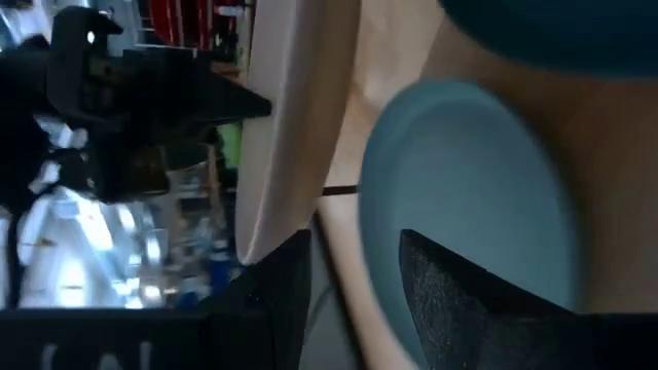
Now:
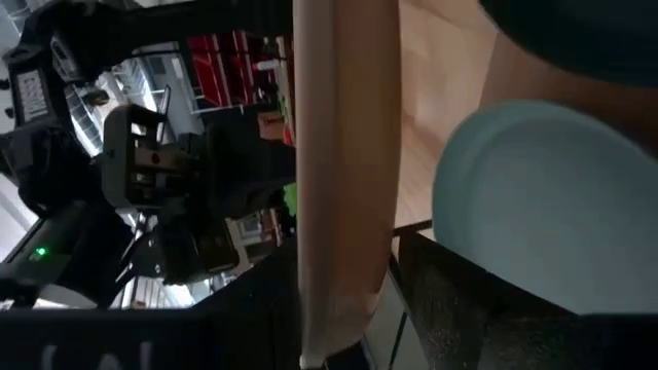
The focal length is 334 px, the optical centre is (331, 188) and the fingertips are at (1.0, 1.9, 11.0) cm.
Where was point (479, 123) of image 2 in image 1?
[412, 97]
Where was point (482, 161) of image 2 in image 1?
[409, 134]
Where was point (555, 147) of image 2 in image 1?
[468, 127]
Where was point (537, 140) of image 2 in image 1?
[455, 119]
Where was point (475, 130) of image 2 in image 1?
[408, 103]
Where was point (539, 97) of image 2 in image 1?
[463, 79]
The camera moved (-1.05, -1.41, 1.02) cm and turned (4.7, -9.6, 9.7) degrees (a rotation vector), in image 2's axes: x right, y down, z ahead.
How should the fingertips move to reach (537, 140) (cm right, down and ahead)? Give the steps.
Same point in image 1: (455, 119)
Lens distortion: small
With the camera's turn undone = (455, 119) rotated by (-4.7, 9.6, -9.7) degrees = (508, 117)
Parallax in x = 508 - 537 = -29 px
Pixels from centre = 508 - 331 = 177 px
Depth = (focal length * move right - pixels from centre * move ahead) / parallax = (334 * (-1.05) - 177 * 1.02) / (-29) = (-350.7 - 180.54) / (-29) = -531.24 / (-29) = 18.3 cm
Right of the camera = (x - centre x) * depth / focal length = (537 - 331) * 18.3 / 334 = 11.3 cm
Down from the camera = (y - centre y) * depth / focal length = (140 - 188) * 18.3 / 334 = -2.6 cm
Offset = (right, down, depth) - fingertips = (11.3, -2.6, 18.3) - (1.0, 1.9, 11.0) = (10.3, -4.5, 7.3) cm
If I closed now, would that point be between the fingertips? no
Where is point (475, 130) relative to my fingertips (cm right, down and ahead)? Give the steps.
Same point in image 1: (408, 103)
Lens distortion: small
With the camera's turn undone = (408, 103) rotated by (-4.7, 9.6, -9.7) degrees = (453, 111)
Parallax in x = 453 - 475 = -22 px
Pixels from centre = 453 - 331 = 122 px
Depth = (focal length * move right - pixels from centre * move ahead) / parallax = (334 * (-1.05) - 122 * 1.02) / (-22) = (-350.7 - 124.44) / (-22) = -475.14 / (-22) = 21.6 cm
Right of the camera = (x - centre x) * depth / focal length = (475 - 331) * 21.6 / 334 = 9.3 cm
Down from the camera = (y - centre y) * depth / focal length = (130 - 188) * 21.6 / 334 = -3.8 cm
Offset = (right, down, depth) - fingertips = (9.3, -3.8, 21.6) - (1.0, 1.9, 11.0) = (8.3, -5.7, 10.6) cm
If I closed now, would that point be between the fingertips? no
